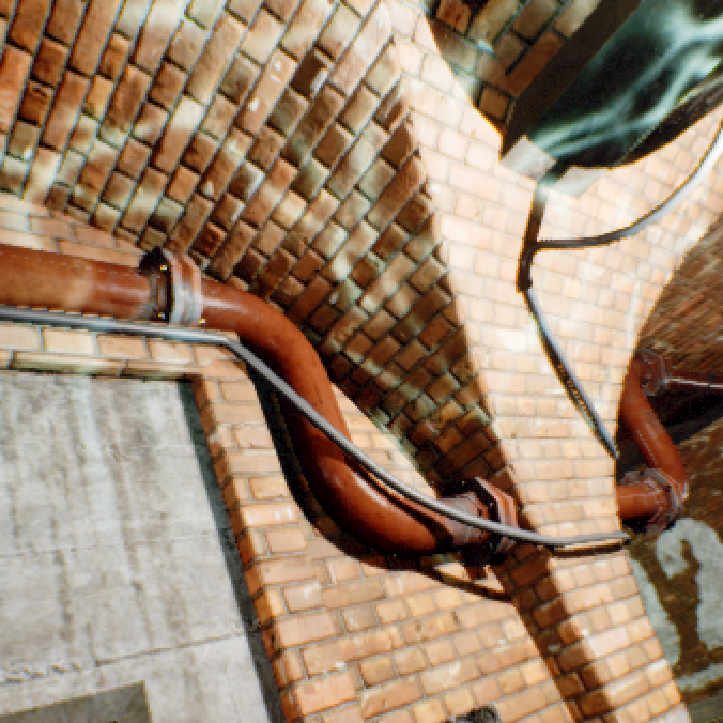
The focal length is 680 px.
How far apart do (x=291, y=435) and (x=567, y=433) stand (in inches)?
51.4

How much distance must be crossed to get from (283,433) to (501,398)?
90 cm

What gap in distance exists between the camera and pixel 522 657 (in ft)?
8.78

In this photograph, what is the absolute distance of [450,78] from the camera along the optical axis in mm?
2434

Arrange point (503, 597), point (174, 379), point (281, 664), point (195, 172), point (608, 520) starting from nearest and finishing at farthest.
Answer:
point (281, 664) < point (174, 379) < point (195, 172) < point (503, 597) < point (608, 520)

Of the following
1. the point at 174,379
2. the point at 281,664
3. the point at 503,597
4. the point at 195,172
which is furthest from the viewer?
the point at 503,597

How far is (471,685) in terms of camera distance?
2439 millimetres

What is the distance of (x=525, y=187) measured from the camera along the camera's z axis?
2828mm

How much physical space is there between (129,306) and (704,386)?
486cm

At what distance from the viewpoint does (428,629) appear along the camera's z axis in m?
2.49

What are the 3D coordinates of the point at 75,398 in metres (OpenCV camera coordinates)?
(-0.88, 0.13, 2.14)

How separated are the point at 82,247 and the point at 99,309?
1.42ft

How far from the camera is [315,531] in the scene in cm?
247

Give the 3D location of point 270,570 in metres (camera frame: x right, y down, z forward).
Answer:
(-0.28, 0.65, 2.06)

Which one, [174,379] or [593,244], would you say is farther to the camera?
[593,244]

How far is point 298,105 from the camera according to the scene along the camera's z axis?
242cm

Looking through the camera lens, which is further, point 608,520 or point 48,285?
point 608,520

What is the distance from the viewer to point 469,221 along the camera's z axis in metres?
2.67

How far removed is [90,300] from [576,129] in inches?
74.2

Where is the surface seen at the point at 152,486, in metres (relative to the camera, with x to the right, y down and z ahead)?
(-0.64, 0.39, 2.10)

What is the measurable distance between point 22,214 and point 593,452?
8.55 feet

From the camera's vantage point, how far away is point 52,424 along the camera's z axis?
2.04 m

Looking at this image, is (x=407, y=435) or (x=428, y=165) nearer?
(x=428, y=165)
